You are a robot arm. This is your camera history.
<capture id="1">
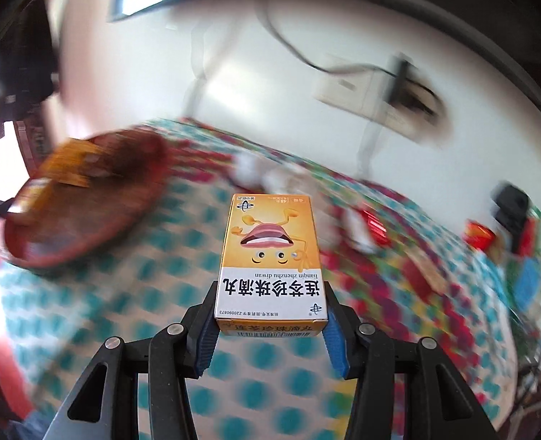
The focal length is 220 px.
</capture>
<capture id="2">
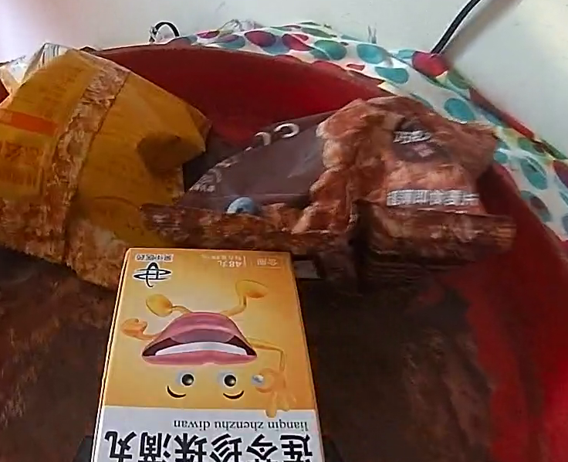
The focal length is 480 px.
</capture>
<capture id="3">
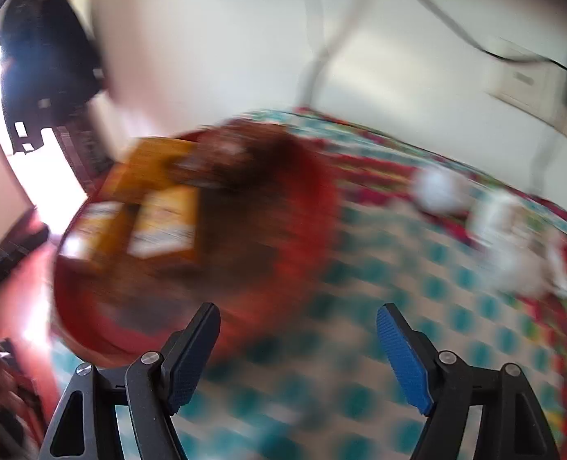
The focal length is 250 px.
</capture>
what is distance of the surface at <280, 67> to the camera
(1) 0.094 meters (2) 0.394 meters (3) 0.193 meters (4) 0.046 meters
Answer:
(2)
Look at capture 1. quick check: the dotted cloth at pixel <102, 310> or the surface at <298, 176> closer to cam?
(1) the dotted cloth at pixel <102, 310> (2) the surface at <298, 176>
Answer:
(1)
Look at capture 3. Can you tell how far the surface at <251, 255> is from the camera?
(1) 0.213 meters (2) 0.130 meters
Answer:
(1)
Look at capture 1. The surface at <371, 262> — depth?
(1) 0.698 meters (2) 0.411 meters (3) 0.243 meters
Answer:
(3)
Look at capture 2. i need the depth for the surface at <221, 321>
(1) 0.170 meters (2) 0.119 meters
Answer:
(2)
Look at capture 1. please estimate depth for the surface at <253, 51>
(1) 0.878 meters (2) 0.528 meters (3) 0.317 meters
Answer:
(3)
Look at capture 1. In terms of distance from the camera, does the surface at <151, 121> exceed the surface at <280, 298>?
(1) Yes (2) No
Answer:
(1)
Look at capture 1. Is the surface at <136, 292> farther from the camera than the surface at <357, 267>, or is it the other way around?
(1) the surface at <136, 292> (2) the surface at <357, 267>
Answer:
(2)
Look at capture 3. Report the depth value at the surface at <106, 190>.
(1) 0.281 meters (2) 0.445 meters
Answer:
(1)
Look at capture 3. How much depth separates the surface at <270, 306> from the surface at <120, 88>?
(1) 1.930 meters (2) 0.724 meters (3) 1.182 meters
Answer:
(2)
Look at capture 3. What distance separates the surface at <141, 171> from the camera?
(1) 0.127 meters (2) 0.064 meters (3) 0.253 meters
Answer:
(3)
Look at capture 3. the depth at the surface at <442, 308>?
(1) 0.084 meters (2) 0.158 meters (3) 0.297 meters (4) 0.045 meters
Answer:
(2)
